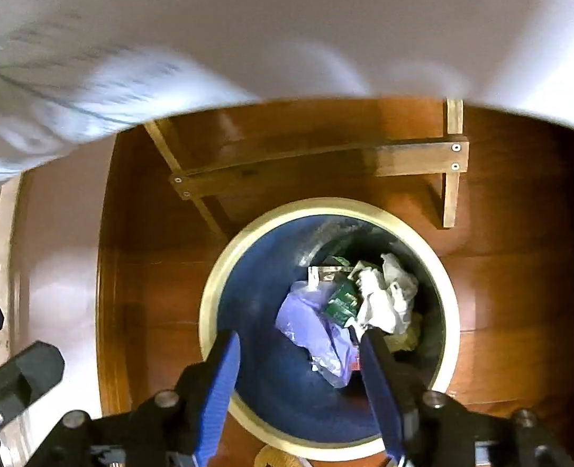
What is the distance between the camera and the limp purple wrapper seen at 322,330 in meters? Number only.
=> 0.388
How far does the spot seen at 343,301 lie from the point of view of this shot in meters? Number only.
=> 0.370
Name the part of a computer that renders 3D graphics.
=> The graphics card (GPU)
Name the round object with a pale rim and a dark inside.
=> A bin or bucket
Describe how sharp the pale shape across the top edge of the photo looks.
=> Blurry and out of focus
Depth-wise, which is further back, the spot at pixel 104,389 or the spot at pixel 283,371?
=> spot at pixel 104,389
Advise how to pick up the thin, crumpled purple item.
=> Pinch a raised fold gently and lift it slowly, since it is light and flexible.
